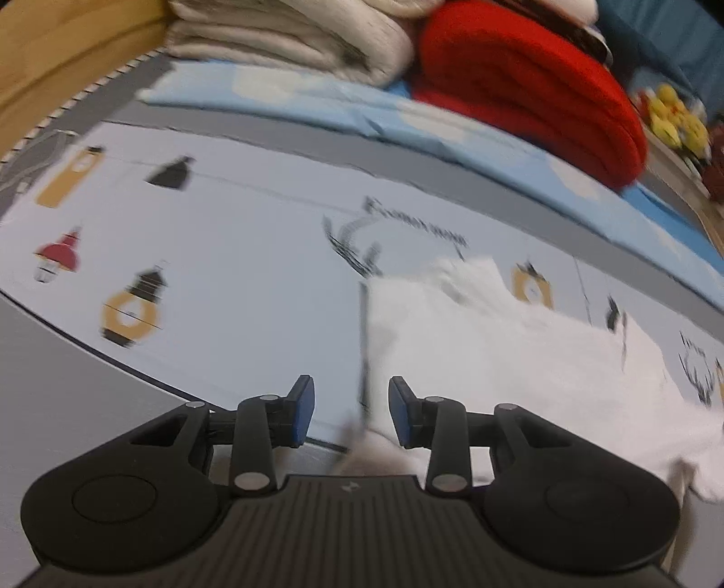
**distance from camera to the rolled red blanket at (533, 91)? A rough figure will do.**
about 47 centimetres

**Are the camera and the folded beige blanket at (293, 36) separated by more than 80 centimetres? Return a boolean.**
false

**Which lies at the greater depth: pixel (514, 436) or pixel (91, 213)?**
pixel (91, 213)

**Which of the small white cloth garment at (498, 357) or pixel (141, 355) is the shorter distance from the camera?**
pixel (141, 355)

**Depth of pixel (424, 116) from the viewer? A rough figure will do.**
about 50 centimetres

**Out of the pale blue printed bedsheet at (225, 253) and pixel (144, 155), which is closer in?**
the pale blue printed bedsheet at (225, 253)

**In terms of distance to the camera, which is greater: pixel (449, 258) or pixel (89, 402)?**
pixel (449, 258)

